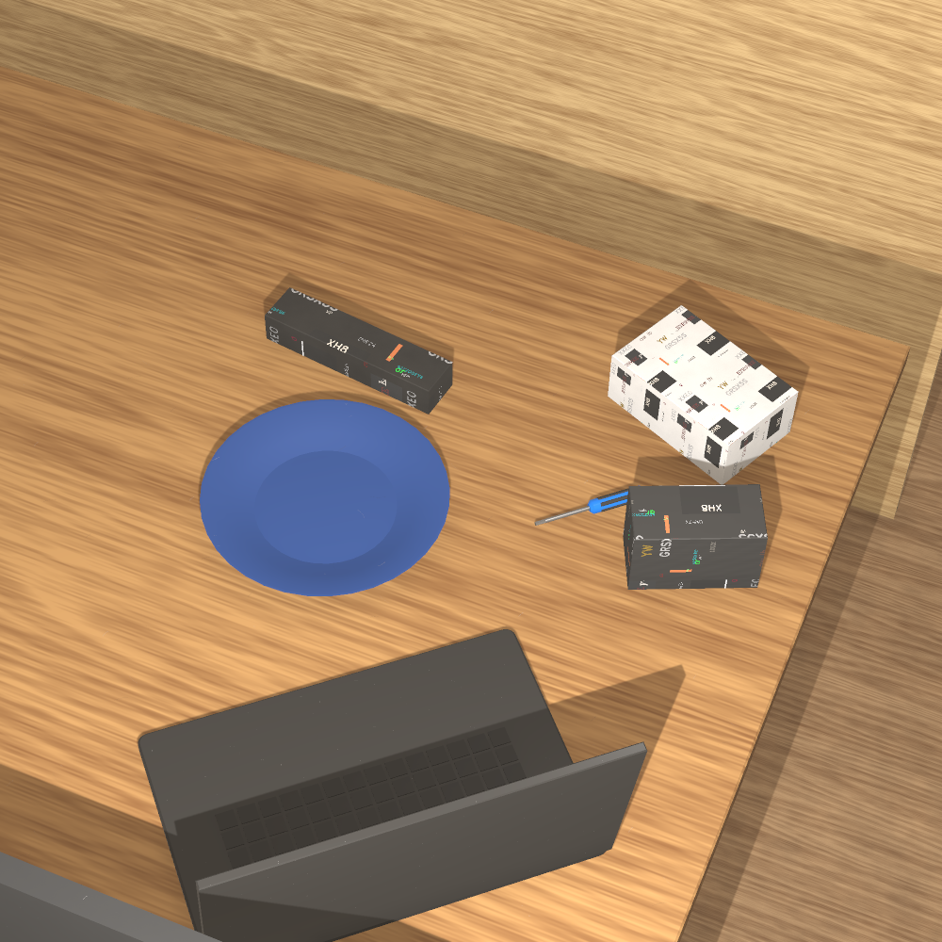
| camera depth of pixel 465,134 | 2.68 m |
| measured distance pixel 470,333 to pixel 465,134 | 0.58 m |
| depth gap pixel 909,717 vs the plate at 324,497 | 0.66 m |
| camera depth of the laptop at 372,776 | 1.84 m |
| camera depth of the box at 359,350 | 2.12 m |
| line length the box at 359,350 to the laptop at 372,776 | 0.47 m |
| depth at pixel 470,333 | 2.18 m |
| depth to pixel 279,356 | 2.16 m |
